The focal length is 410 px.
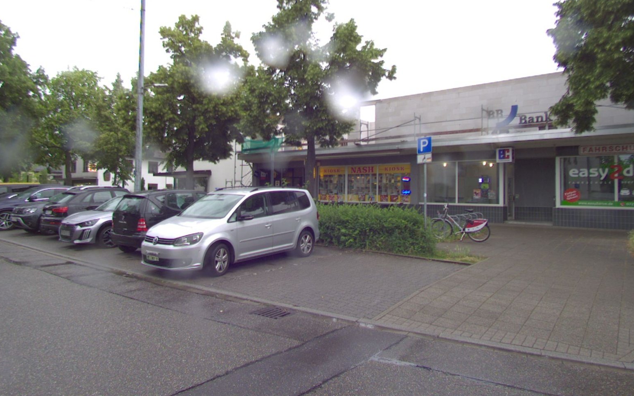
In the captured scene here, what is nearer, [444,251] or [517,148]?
[444,251]

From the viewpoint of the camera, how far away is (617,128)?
15.3 m

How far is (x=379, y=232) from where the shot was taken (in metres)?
10.6

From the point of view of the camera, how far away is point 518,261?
919 cm

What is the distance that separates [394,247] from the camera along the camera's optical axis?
33.8 ft

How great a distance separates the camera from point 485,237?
13693 mm

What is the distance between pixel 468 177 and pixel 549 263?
11.6 metres

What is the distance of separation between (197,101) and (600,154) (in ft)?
61.4

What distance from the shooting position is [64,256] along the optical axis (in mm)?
9786

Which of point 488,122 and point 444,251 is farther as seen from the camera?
point 488,122

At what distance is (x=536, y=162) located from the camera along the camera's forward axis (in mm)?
19532

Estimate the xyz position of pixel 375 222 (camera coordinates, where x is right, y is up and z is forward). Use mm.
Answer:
(1489, -609, 10555)

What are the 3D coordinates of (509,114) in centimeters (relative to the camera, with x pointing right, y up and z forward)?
(801, 339, 1740)

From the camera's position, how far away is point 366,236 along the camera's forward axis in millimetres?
10677

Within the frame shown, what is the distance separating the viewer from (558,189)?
17.7 m

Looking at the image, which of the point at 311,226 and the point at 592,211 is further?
the point at 592,211

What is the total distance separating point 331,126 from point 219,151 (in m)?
10.6

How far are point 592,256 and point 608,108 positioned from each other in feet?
30.8

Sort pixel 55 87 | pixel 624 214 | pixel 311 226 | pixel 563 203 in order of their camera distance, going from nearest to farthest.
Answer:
pixel 311 226 → pixel 624 214 → pixel 563 203 → pixel 55 87

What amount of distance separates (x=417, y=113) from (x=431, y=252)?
12314 mm

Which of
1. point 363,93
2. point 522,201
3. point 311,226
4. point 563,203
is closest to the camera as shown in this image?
point 311,226

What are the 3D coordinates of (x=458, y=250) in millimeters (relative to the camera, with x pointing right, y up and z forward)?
(3429, -1239, 10222)

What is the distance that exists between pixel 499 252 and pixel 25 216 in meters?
14.7
